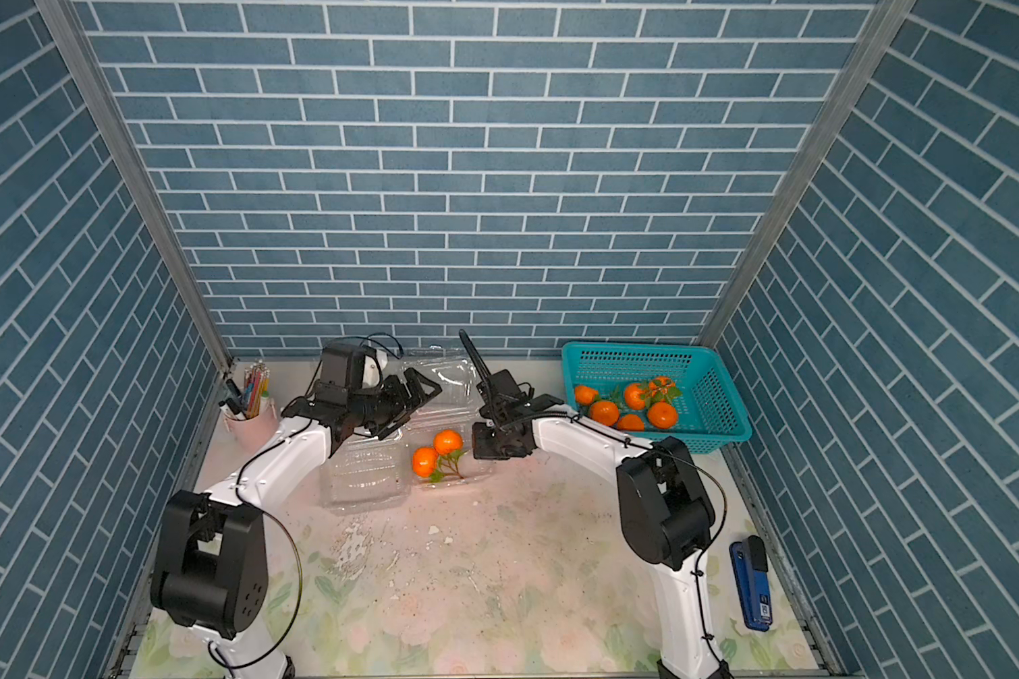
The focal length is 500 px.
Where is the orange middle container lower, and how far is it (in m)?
(663, 383), 1.103 m
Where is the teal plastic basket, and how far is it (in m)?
(710, 417), 1.084 m
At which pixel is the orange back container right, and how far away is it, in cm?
(661, 415), 107.6 cm
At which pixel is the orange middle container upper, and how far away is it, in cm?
(634, 392), 109.8 cm
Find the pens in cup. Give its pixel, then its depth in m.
(243, 402), 1.003 m
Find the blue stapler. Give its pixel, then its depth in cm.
(749, 555), 87.5 cm
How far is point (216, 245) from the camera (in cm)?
102.9
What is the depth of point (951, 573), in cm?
64.8
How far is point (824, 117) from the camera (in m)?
0.828
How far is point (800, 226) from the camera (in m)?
0.928
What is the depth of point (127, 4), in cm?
72.4
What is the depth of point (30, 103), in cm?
68.6
